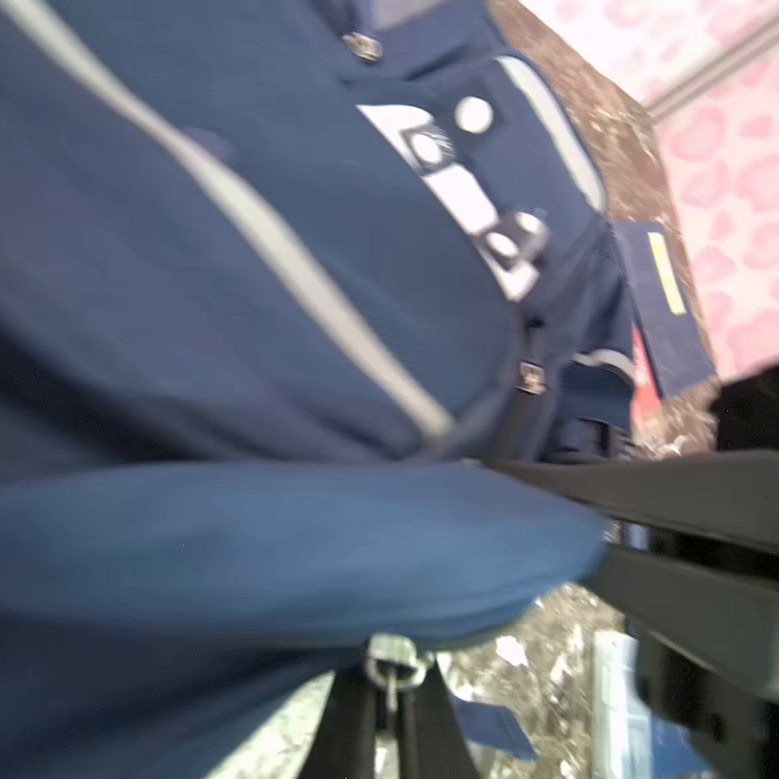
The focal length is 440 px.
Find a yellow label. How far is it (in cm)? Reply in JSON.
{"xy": [654, 236], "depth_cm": 52.3}
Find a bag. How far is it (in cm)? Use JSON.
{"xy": [195, 315], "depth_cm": 9.2}
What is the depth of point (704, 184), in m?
0.664
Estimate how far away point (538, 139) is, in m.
0.236
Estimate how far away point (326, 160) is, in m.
0.149
